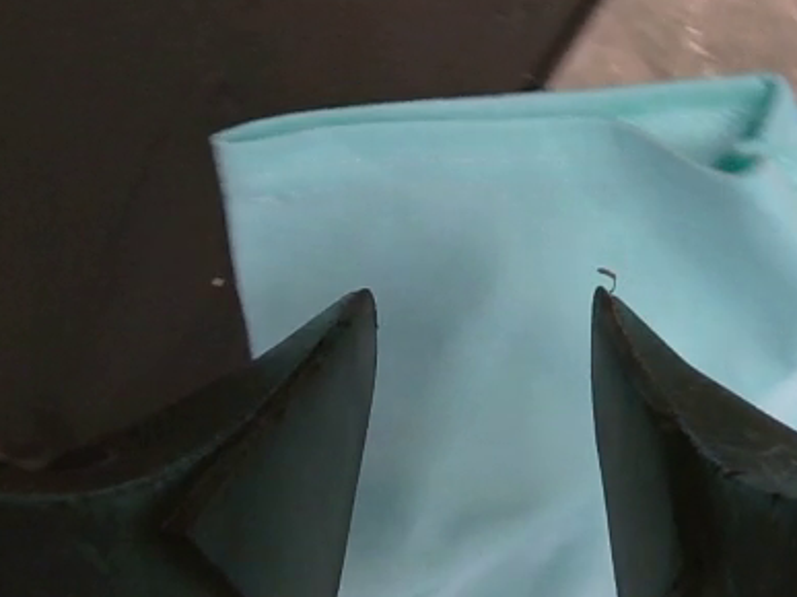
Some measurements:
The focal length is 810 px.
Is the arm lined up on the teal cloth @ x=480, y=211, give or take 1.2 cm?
No

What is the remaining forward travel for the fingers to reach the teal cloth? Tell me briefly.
4.8 cm from the fingertips.

